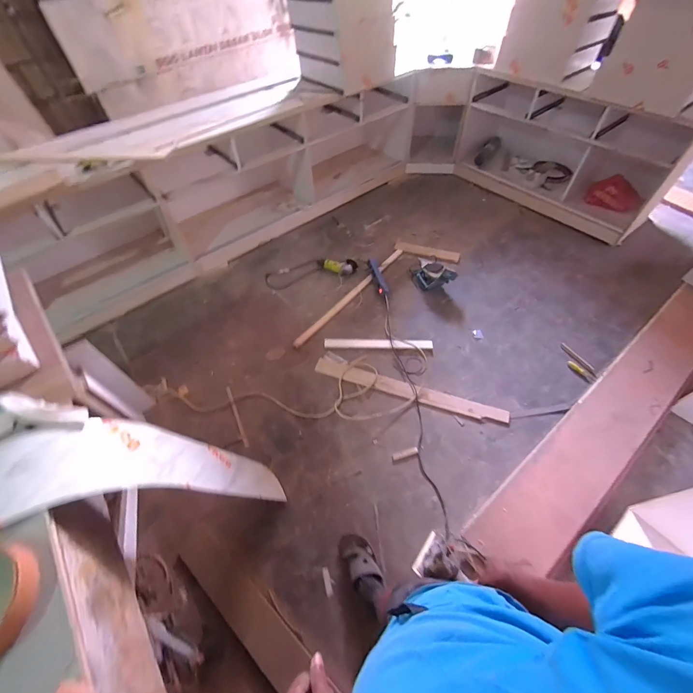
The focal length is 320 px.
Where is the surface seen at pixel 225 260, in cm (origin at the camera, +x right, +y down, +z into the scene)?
(-88.2, -62.5, 236.7)

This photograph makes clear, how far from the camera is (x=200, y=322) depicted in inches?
83.08

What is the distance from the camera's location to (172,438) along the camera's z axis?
0.95 meters

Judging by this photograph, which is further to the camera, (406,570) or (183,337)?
(183,337)

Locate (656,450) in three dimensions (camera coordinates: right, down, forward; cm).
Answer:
(144.7, 48.5, 151.8)

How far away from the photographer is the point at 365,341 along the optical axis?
1871mm

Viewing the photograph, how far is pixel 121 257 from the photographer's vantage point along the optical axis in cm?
223.3

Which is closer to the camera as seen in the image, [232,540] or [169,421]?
[232,540]

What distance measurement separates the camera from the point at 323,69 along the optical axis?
7.478ft

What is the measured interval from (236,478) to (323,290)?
4.535ft

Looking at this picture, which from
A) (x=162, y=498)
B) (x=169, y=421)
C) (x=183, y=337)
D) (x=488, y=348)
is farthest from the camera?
(x=183, y=337)

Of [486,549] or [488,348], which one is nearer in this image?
[486,549]

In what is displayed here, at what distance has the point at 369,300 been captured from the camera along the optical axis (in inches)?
80.62

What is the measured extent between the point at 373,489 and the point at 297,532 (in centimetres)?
36.0

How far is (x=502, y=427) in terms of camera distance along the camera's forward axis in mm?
1603

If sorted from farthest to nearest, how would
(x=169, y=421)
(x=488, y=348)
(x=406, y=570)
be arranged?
1. (x=488, y=348)
2. (x=169, y=421)
3. (x=406, y=570)

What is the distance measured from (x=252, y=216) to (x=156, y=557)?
7.315ft

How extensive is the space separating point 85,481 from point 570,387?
2.04 m

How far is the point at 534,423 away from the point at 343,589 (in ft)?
3.69

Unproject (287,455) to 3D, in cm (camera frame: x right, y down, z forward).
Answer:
(-27.9, 51.4, 153.1)

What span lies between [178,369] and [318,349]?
812 millimetres

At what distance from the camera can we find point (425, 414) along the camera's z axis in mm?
1599

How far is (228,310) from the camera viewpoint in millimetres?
2149
